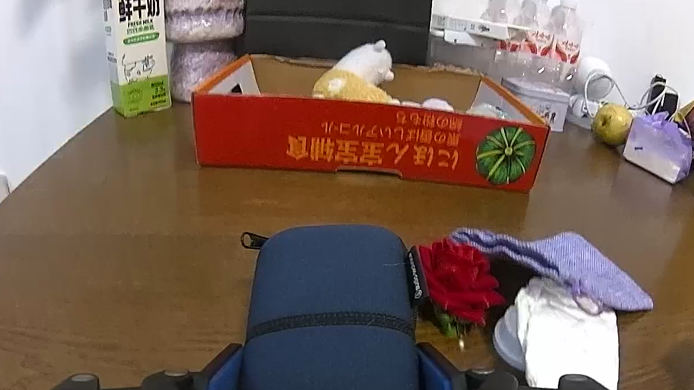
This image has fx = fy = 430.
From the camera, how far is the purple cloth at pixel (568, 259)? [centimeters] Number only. 28.3
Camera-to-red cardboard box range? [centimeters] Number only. 35.3
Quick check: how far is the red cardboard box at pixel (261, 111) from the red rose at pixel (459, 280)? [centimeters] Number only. 22.8
